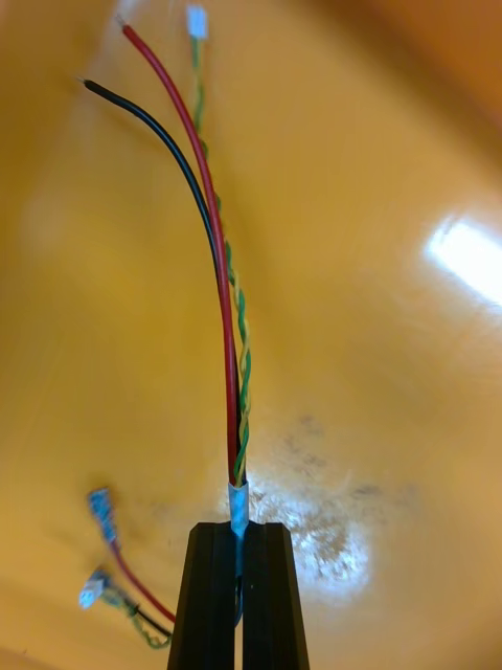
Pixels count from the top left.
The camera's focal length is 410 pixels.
For pixel (x=315, y=230) and pixel (x=272, y=493), which is farther from the camera?

pixel (x=272, y=493)

Give me the depth of pixel (x=218, y=302). [centimetres]

12.0

For this image, determine the depth of pixel (x=81, y=443). [centimetres]

13.7

How far do you reckon pixel (x=218, y=302) is from pixel (x=315, y=230) (centimetres)?

3.4

depth from camera for pixel (x=332, y=542)
[centimetres]

15.5

What's the length of the vector from pixel (x=296, y=32) to pixel (x=332, y=542) (centimetres)?

16.2

